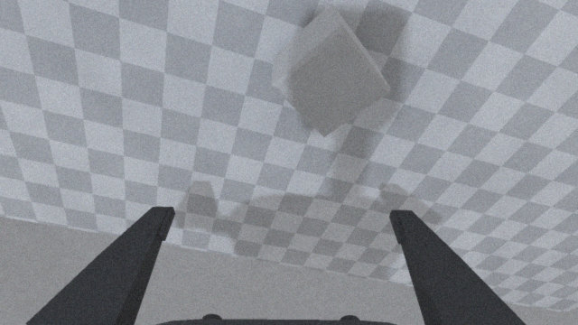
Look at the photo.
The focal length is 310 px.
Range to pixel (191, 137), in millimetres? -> about 159 millimetres
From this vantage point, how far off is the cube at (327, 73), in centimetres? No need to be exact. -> about 10 centimetres
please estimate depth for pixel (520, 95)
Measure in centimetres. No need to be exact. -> about 14 centimetres
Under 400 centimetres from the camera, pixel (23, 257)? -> yes
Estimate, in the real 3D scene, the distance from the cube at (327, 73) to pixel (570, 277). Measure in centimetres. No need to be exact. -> about 29 centimetres
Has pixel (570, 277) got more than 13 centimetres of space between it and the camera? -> yes
